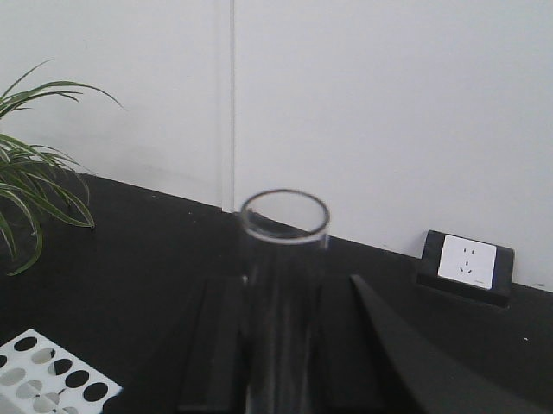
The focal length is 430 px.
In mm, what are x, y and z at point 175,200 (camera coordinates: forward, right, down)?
(1032, -243, 16)

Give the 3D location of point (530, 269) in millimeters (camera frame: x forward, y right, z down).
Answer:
(774, 456, 136)

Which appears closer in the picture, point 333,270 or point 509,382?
point 509,382

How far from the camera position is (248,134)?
90.7 centimetres

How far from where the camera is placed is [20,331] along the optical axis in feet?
2.05

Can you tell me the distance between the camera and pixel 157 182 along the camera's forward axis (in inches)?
41.86

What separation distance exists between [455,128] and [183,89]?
1.824 feet

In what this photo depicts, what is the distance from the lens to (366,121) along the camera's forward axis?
2.602 ft

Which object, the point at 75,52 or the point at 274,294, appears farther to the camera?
the point at 75,52

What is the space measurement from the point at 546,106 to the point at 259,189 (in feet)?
1.79

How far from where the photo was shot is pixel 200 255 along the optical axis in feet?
2.70

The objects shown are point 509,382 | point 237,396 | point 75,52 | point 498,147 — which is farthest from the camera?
point 75,52

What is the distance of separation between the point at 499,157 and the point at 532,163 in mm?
49

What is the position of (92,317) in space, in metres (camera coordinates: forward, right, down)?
(0.657, -0.280, 0.190)

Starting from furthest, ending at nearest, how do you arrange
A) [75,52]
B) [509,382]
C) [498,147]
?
[75,52], [498,147], [509,382]

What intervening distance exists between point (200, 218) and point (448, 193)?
517 millimetres

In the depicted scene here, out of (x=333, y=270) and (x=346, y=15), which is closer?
(x=346, y=15)

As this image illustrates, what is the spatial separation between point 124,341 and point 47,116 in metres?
0.77

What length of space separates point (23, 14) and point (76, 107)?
0.25 m

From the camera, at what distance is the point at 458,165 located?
75.6 centimetres

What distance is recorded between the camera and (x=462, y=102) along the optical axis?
0.72 meters

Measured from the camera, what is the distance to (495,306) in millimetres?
728

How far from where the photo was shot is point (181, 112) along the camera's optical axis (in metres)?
0.95
